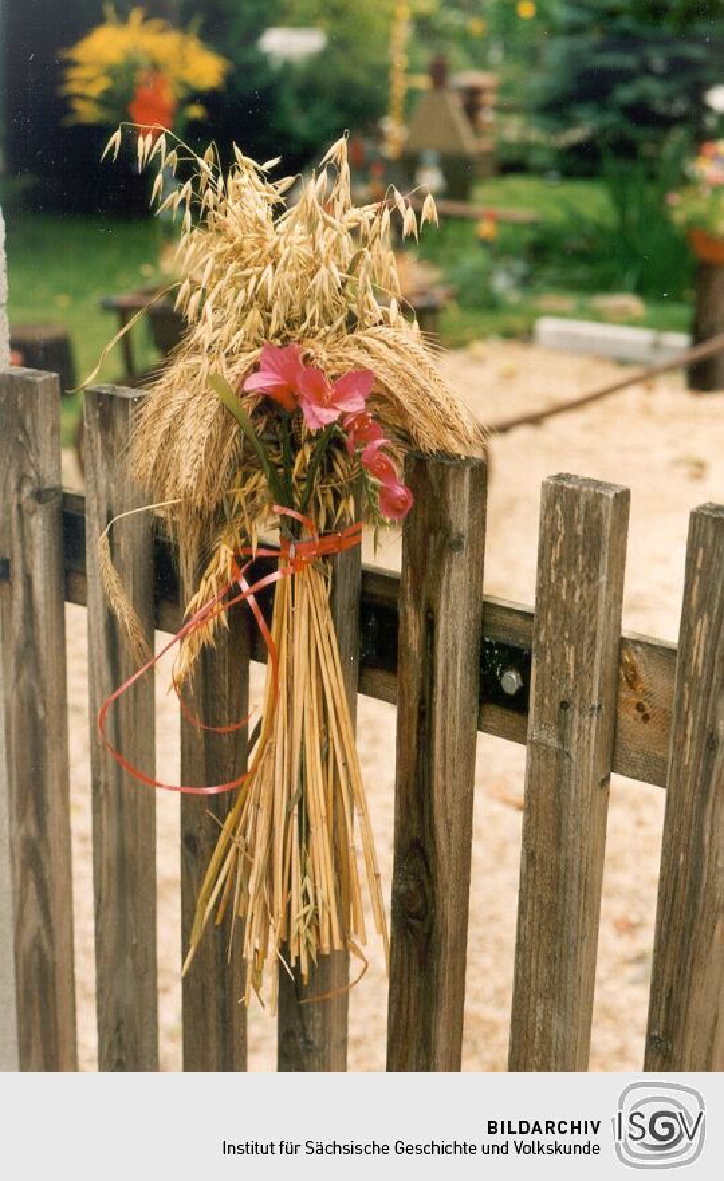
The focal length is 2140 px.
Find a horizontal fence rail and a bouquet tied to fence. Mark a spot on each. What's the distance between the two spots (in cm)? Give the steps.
Horizontal fence rail: pixel (498, 653), depth ≈ 169.4 cm
Bouquet tied to fence: pixel (295, 473), depth ≈ 161.3 cm
Gap across the image ≈ 21.0 cm
Depth gap = 169.4 - 161.3 = 8.1 cm
Total distance = √(gap across the image² + depth gap²) = √(21.0² + 8.1²) = 22.5 cm
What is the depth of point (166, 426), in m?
1.630
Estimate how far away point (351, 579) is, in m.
1.737
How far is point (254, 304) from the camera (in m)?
1.564
